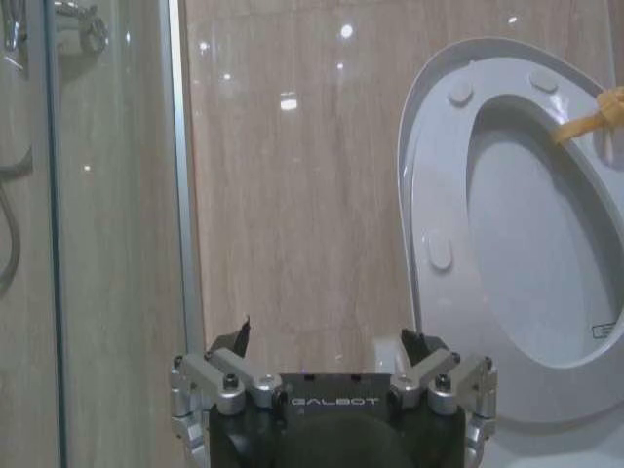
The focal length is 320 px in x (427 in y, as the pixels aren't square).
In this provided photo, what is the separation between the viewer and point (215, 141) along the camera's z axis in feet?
2.42

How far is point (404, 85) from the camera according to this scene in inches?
30.65

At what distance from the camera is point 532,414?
424 millimetres

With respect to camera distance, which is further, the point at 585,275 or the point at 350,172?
the point at 350,172

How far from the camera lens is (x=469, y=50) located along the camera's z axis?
1.791 ft

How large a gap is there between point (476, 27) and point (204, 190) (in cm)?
74.2

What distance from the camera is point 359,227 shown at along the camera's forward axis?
0.74 meters

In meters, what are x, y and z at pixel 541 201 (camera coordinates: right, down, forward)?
(0.365, -0.048, 0.506)

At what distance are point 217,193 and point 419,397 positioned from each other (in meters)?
0.67

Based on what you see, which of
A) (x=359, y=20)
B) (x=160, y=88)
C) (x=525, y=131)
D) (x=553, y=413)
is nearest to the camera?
(x=553, y=413)

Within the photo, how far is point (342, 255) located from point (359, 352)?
0.541 ft

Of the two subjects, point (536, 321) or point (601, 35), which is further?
point (601, 35)

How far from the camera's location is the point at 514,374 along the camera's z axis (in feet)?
1.36

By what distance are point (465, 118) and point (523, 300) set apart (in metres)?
0.23

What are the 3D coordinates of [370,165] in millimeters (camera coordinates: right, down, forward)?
(133, -134, 753)

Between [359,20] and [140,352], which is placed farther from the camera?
[359,20]

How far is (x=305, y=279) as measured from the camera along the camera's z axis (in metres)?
0.72

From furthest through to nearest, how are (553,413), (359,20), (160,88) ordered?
(359,20)
(160,88)
(553,413)

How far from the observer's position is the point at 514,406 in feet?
1.38

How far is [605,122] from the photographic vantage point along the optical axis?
0.46 m

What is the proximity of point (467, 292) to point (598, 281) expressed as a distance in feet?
0.77

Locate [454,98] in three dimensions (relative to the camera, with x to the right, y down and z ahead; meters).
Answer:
(0.221, -0.168, 0.499)

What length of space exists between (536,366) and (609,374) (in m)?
0.10
